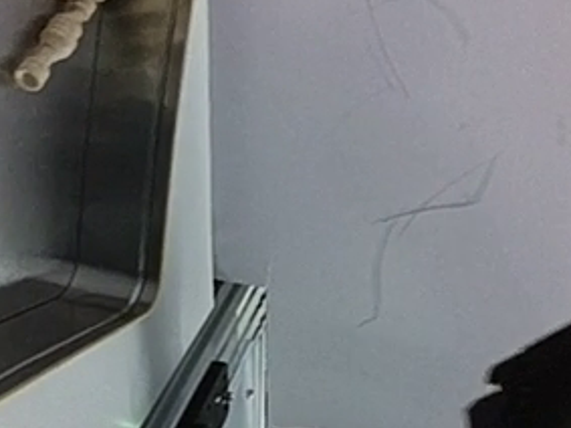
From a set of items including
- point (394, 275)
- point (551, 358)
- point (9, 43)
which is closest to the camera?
point (551, 358)

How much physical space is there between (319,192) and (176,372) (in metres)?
0.197

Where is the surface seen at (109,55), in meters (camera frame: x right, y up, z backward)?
(-0.090, 0.083, -0.343)

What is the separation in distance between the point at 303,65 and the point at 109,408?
0.982 feet

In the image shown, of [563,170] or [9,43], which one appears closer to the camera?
[9,43]

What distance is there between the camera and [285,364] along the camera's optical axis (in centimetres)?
70.8

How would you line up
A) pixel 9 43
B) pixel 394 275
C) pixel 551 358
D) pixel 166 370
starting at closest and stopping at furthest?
pixel 551 358 < pixel 9 43 < pixel 166 370 < pixel 394 275

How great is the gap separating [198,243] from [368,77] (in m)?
0.190

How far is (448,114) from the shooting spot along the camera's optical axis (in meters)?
0.533

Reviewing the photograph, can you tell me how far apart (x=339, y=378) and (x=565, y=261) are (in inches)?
10.47

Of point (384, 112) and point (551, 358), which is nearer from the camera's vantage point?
point (551, 358)

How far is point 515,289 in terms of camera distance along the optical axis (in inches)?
23.41

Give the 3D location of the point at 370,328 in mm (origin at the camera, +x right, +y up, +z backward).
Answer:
(82, -110, -656)

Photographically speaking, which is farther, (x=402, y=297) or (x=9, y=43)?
(x=402, y=297)

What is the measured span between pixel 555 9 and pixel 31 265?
39.7 centimetres

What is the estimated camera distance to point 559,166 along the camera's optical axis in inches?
20.78

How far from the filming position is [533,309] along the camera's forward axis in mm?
600

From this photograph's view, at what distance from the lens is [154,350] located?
496mm

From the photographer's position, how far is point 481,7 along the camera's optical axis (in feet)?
1.586

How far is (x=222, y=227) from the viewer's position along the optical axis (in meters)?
0.640

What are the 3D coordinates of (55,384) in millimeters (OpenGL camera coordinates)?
(-130, -93, -362)

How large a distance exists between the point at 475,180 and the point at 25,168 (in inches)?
14.66

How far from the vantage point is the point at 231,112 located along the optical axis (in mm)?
576
